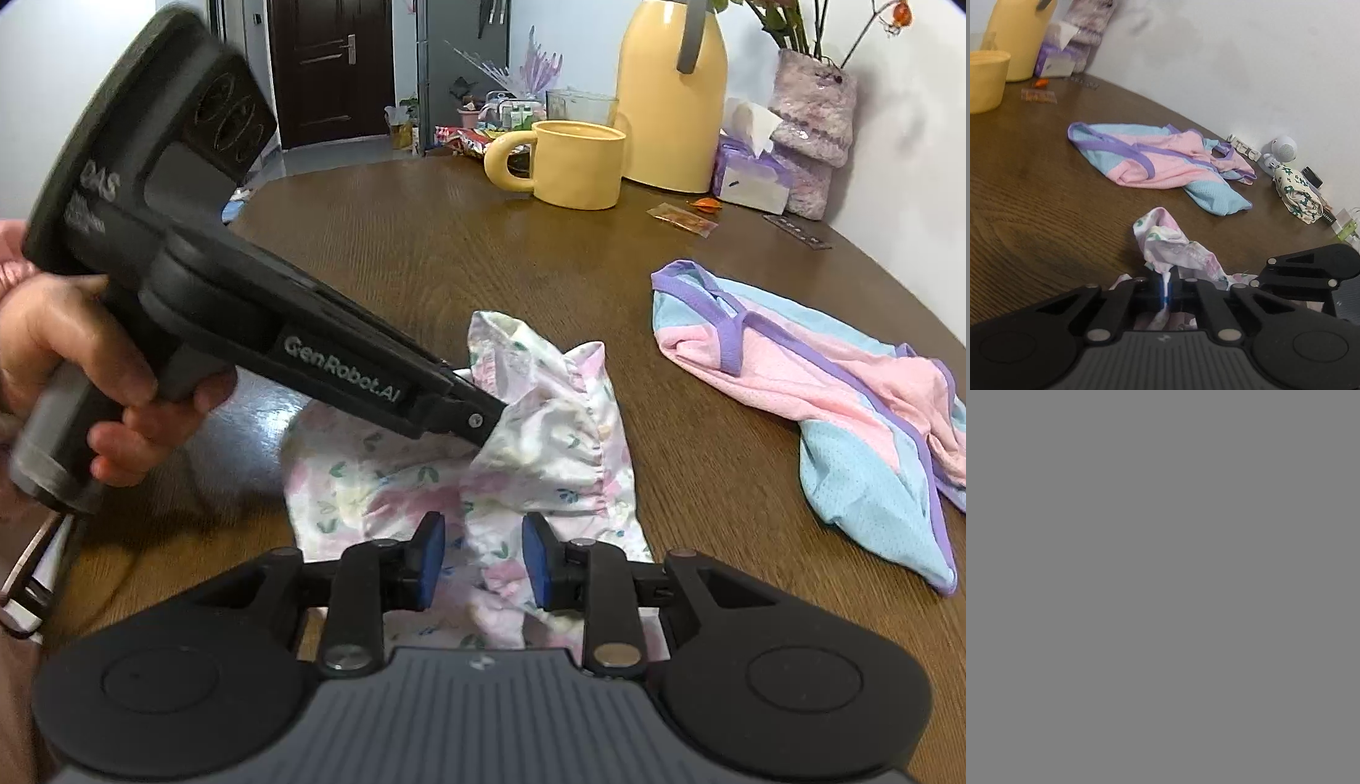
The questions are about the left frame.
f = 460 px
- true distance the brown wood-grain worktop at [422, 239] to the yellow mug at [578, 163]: 0.17 metres.
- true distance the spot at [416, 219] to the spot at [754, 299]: 0.29 metres.
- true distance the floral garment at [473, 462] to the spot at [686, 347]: 0.17 metres.
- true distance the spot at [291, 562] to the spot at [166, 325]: 0.06 metres.
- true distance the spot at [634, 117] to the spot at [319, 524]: 0.54 metres.
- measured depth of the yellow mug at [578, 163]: 0.40 metres.
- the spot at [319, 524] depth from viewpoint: 0.14 metres.
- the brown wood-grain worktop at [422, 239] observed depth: 0.36 metres.
